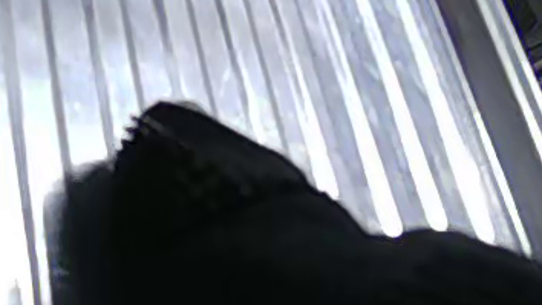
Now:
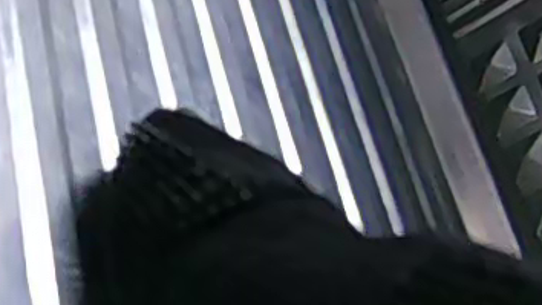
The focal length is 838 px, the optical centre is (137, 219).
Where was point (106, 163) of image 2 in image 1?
moved
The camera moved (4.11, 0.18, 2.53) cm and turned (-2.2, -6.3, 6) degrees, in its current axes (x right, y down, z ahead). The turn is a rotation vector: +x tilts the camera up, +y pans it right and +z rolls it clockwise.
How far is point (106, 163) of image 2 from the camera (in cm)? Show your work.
Match in image 1: it moved, so can't triangulate
Estimated depth ≈ 11.0 cm
